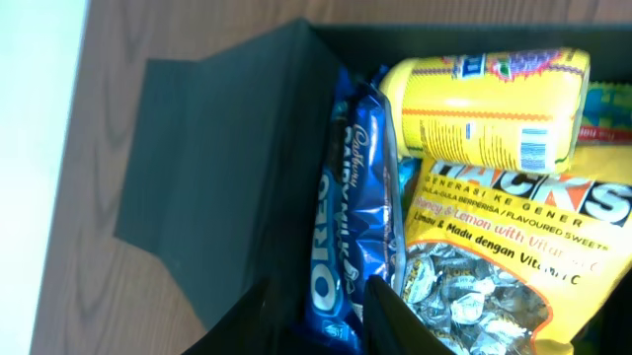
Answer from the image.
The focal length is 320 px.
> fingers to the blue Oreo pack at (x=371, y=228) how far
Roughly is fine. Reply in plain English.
The gap from the gripper tips to the blue Oreo pack at (x=371, y=228) is around 9 cm.
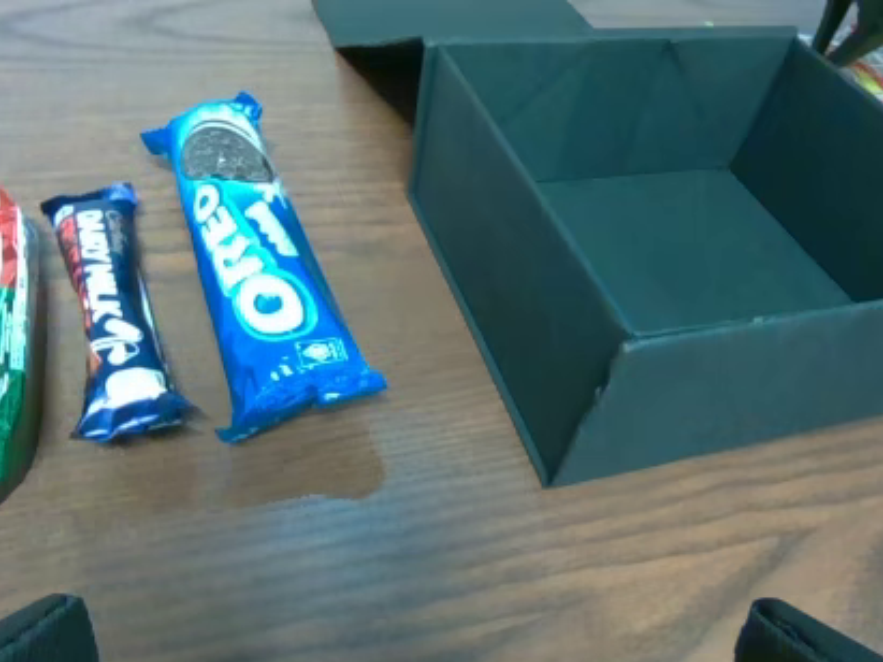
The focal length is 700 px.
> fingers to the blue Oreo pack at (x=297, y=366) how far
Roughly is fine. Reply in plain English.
The gap from the gripper tips to the blue Oreo pack at (x=297, y=366) is around 15 cm.
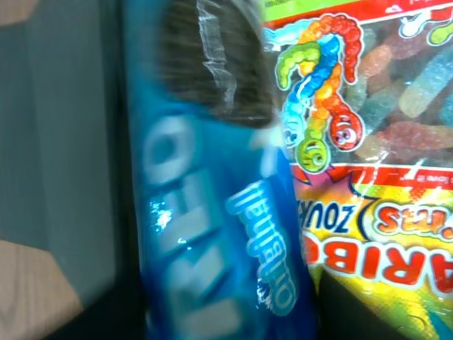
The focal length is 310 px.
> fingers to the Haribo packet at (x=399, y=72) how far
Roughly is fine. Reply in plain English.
The gap from the gripper tips to the Haribo packet at (x=399, y=72) is around 11 cm.
